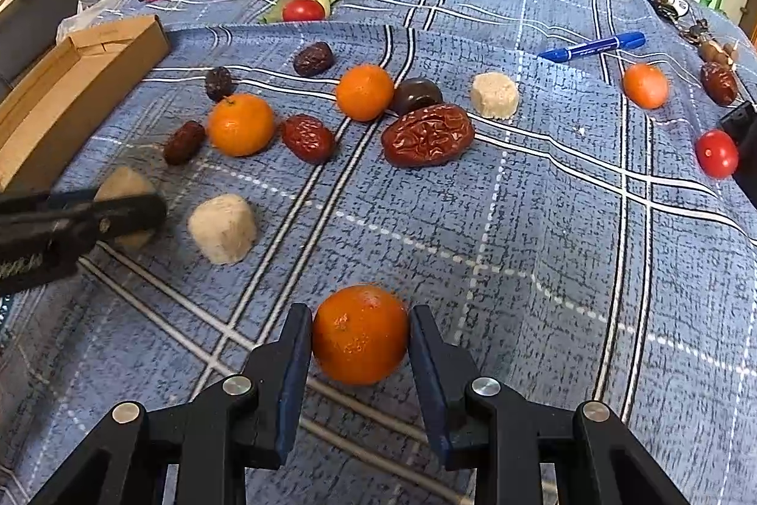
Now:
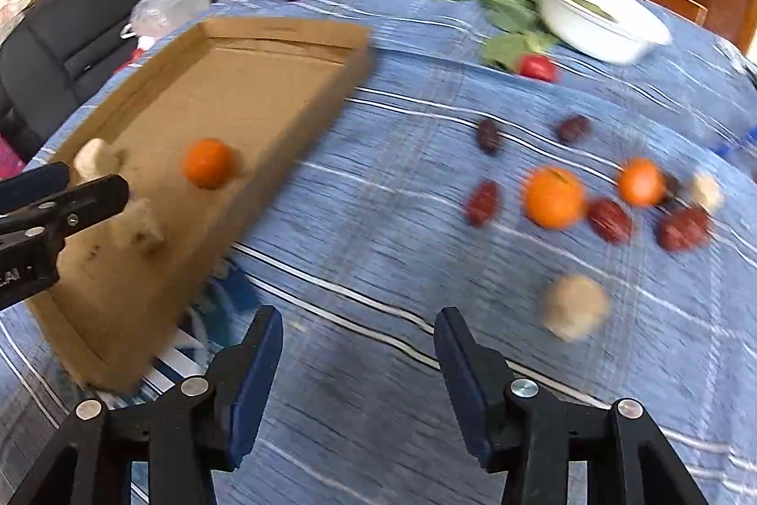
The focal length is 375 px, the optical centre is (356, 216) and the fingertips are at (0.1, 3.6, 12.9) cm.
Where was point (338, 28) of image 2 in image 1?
[138, 22]
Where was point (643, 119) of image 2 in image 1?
[421, 33]
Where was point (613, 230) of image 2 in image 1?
[307, 148]
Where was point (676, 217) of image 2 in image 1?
[406, 122]
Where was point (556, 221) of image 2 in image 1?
[229, 145]
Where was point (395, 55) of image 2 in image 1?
[190, 33]
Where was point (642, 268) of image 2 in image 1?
[348, 187]
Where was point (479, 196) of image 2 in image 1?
[175, 136]
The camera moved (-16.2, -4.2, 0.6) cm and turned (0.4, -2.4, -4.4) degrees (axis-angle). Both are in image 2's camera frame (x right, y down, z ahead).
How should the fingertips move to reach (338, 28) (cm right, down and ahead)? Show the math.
In image 1: (138, 22)
Lens distortion: too large to triangulate
Depth by eye ≈ 27.5 cm
Right of the camera ≈ -1.4 cm
Down from the camera ≈ -15.1 cm
Offset = (right, down, depth) − fingertips = (-1.4, -15.1, 27.5) − (0.1, 3.6, 12.9) = (-1.5, -18.7, 14.6) cm
Between the fingers? no
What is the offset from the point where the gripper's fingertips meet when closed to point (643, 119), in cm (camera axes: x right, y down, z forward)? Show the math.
In image 1: (421, 33)
Lens distortion: too large to triangulate
Depth by eye ≈ 21.2 cm
Right of the camera ≈ 21.5 cm
Down from the camera ≈ -7.2 cm
Offset = (right, down, depth) − fingertips = (21.5, -7.2, 21.2) − (0.1, 3.6, 12.9) = (21.4, -10.8, 8.3) cm
Between the fingers? no
